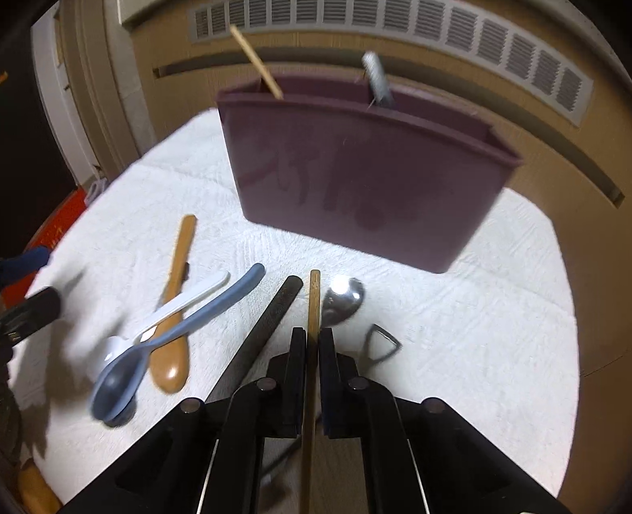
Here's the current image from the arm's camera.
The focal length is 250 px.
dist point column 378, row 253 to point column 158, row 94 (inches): 22.3
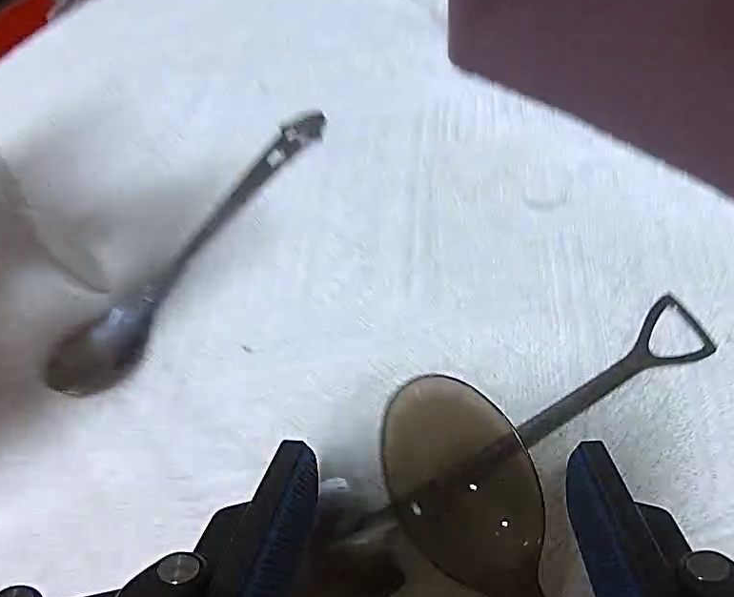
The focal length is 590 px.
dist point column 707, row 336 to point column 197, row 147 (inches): 7.6
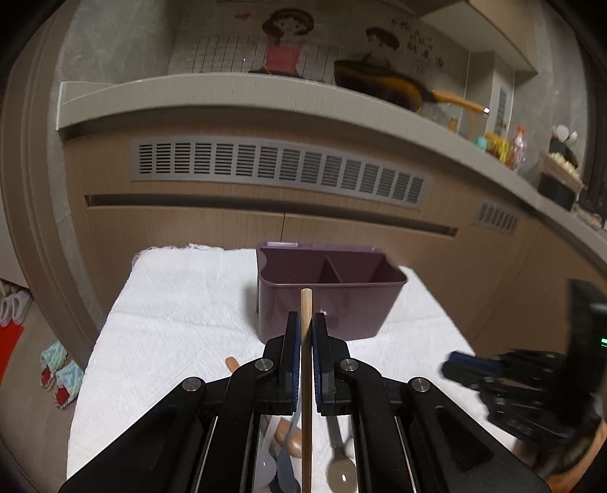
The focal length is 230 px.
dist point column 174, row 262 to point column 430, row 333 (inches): 18.7
